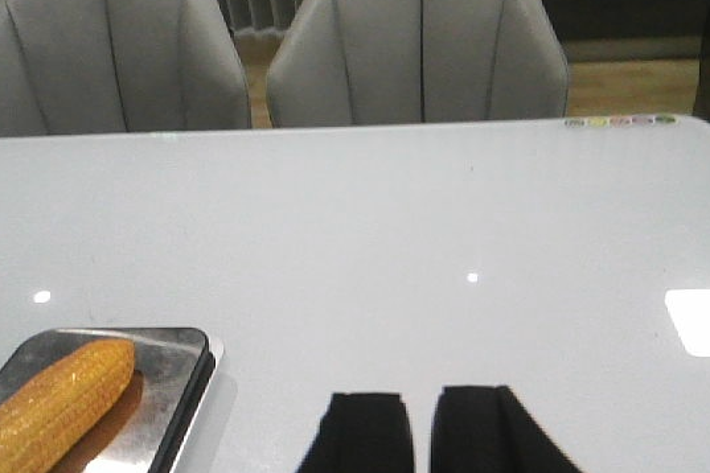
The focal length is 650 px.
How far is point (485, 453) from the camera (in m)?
0.099
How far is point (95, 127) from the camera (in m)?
1.152
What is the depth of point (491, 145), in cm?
78.2
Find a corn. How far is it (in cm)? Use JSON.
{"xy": [61, 402], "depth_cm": 37.2}
